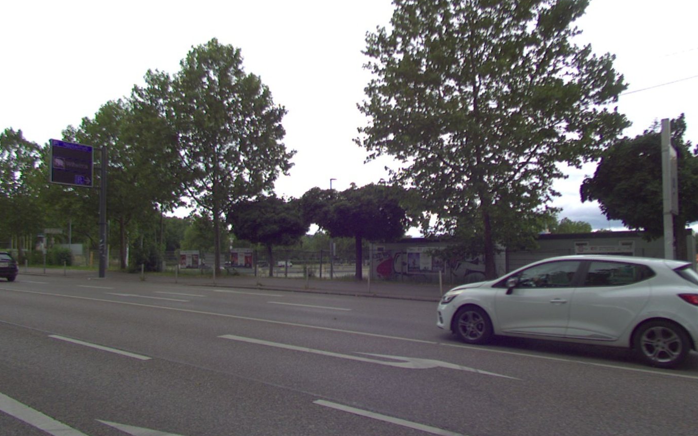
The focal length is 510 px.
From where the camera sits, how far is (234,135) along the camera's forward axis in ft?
94.6

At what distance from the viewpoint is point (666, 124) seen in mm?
14500

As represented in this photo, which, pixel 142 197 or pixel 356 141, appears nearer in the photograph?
pixel 356 141

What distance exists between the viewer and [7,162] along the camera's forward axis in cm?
4660

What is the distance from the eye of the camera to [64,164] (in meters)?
29.0

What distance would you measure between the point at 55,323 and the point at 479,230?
15.9 m

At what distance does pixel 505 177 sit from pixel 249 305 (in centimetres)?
1124

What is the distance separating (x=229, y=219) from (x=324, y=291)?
37.4ft

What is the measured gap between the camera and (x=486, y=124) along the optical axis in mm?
19109

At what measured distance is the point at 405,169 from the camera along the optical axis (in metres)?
19.7

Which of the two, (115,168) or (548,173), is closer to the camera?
(548,173)

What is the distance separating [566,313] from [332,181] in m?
22.8

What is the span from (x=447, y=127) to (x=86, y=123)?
2921 centimetres

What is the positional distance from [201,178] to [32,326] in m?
21.9

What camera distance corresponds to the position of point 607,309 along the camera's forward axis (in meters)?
6.81

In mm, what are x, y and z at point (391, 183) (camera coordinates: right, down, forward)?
(1676, -1348, 20301)

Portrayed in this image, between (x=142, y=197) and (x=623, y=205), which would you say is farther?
(x=142, y=197)

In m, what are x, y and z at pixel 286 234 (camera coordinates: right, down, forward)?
(-3.40, 0.89, 27.80)

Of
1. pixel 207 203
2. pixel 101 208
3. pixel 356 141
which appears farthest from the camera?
pixel 101 208

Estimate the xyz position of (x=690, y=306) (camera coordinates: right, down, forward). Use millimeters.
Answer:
(4230, 1068, 6265)

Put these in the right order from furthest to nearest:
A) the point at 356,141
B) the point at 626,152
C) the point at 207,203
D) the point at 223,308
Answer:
the point at 207,203 → the point at 356,141 → the point at 626,152 → the point at 223,308

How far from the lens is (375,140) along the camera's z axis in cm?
1858

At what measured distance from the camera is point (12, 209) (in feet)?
151
